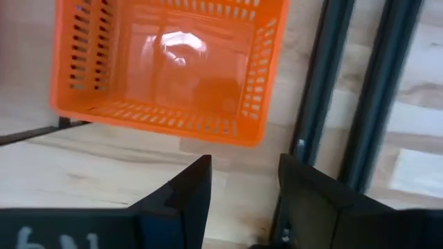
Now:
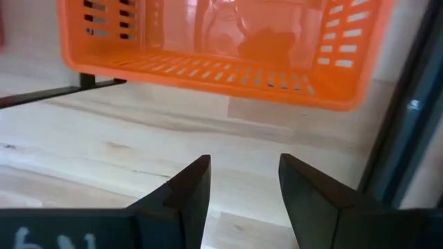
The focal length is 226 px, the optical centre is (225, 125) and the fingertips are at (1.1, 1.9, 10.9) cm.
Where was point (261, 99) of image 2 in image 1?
[200, 138]
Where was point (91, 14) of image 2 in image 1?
[74, 74]
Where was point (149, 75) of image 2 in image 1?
[117, 120]
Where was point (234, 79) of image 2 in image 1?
[183, 124]
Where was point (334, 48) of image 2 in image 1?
[251, 97]
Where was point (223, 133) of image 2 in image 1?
[177, 164]
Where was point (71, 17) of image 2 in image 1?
[61, 76]
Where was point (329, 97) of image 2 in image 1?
[245, 137]
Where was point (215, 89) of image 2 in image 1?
[168, 131]
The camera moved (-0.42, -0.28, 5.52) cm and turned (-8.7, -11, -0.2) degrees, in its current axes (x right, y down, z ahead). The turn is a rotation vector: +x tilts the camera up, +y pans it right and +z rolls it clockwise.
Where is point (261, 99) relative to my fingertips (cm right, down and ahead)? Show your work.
In image 1: (200, 138)
Lens distortion: small
With the camera's turn undone = (200, 138) rotated by (8.7, 11, 0.2) degrees = (244, 103)
Disparity in x = 244 - 261 = -17 px
Pixels from centre = 244 - 225 = 19 px
Depth = (focal length * move right - pixels from centre * move ahead) / disparity = (226 * (-0.42) - 19 * 5.52) / (-17) = (-94.92 - 104.88) / (-17) = -199.8 / (-17) = 11.8 cm
Right of the camera = (x - centre x) * depth / focal length = (261 - 225) * 11.8 / 226 = 1.9 cm
Down from the camera = (y - centre y) * depth / focal length = (99 - 125) * 11.8 / 226 = -1.4 cm
Offset = (right, down, depth) - fingertips = (1.9, -1.4, 11.8) - (1.1, 1.9, 10.9) = (0.8, -3.3, 0.9) cm
Would closing now pinch that exact spot? no
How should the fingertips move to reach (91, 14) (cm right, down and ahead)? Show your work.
In image 1: (74, 74)
Lens distortion: small
With the camera's turn undone = (74, 74) rotated by (8.7, 11, 0.2) degrees = (125, 43)
Disparity in x = 125 - 91 = 34 px
Pixels from centre = 125 - 225 = -100 px
Depth = (focal length * move right - pixels from centre * move ahead) / disparity = (226 * (-0.42) - (-100) * 5.52) / 34 = (-94.92 - (-552)) / 34 = 457.08 / 34 = 13.4 cm
Right of the camera = (x - centre x) * depth / focal length = (91 - 225) * 13.4 / 226 = -7.9 cm
Down from the camera = (y - centre y) * depth / focal length = (14 - 125) * 13.4 / 226 = -6.6 cm
Offset = (right, down, depth) - fingertips = (-7.9, -6.6, 13.4) - (1.1, 1.9, 10.9) = (-9.0, -8.5, 2.5) cm
Would closing now pinch that exact spot? no
